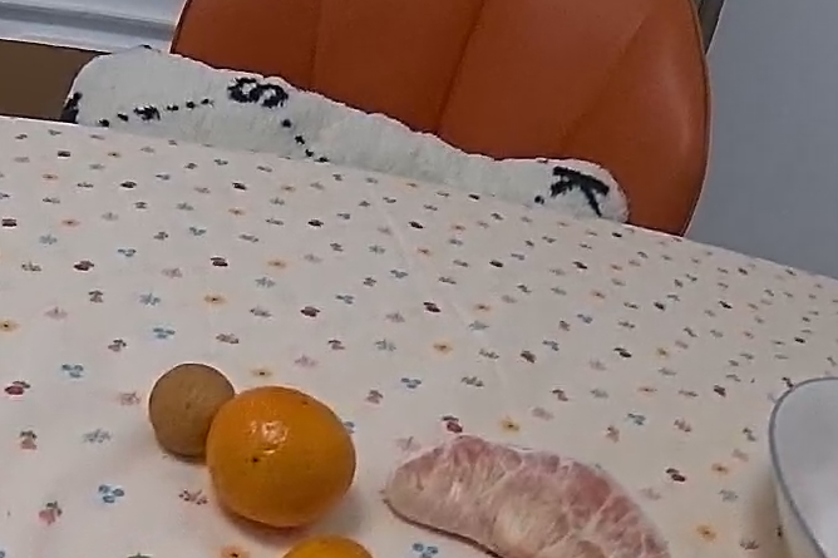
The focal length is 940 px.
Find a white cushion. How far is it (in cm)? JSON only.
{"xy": [351, 137], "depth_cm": 74.0}
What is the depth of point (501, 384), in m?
0.346
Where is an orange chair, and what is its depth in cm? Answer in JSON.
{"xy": [444, 43], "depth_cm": 80.9}
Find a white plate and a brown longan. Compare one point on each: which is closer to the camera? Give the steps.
White plate: at (814, 440), depth ≈ 31.1 cm
Brown longan: at (192, 409), depth ≈ 26.1 cm
Depths: 26.1 < 31.1
Answer: brown longan
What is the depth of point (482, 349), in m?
0.365
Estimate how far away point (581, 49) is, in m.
0.758
